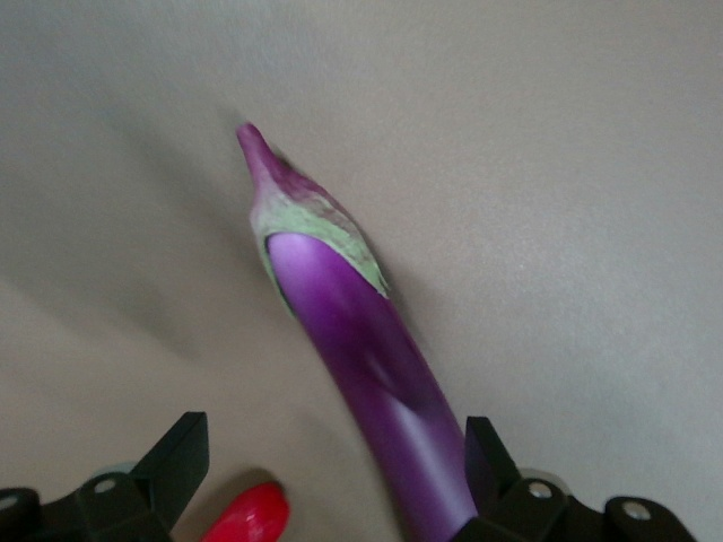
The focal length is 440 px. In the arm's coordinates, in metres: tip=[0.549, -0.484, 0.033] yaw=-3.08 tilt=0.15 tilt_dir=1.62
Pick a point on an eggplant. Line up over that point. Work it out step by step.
Eggplant: at (374, 360)
Where the gripper would land: (341, 399)
Error right in the picture ≈ 0.015 m
Error up in the picture ≈ 0.024 m
Picture right, in the arm's axes = (cos(yaw), sin(yaw)) = (cos(-3.08), sin(-3.08)) = (-0.998, -0.062)
Picture up, in the arm's axes = (-sin(yaw), cos(yaw)) = (0.062, -0.998)
Move = error right × picture right + error up × picture up = 0.015 × (-0.998, -0.062) + 0.024 × (0.062, -0.998) = (-0.013, -0.025) m
Target = tip + move = (0.549, -0.484) + (-0.013, -0.025) = (0.536, -0.509) m
Length of the move = √((-0.013)² + (-0.025)²) = 0.028 m
Lined up to begin with (within 0.02 m)? 0.028 ≥ 0.02, so no
